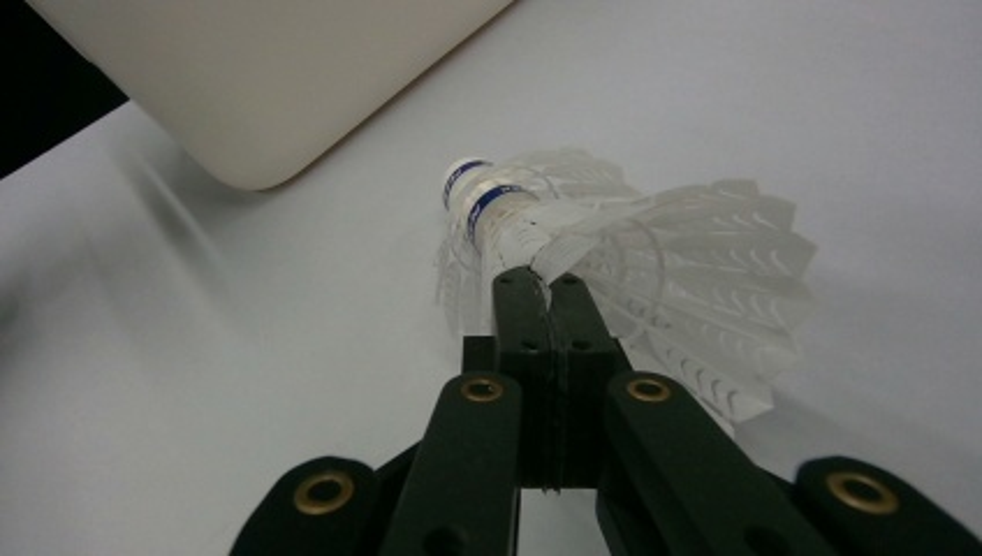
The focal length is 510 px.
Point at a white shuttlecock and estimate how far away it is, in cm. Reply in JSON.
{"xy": [691, 258], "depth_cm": 11.8}
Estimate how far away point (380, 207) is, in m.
0.224
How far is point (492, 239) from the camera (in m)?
0.140
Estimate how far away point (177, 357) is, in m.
0.205
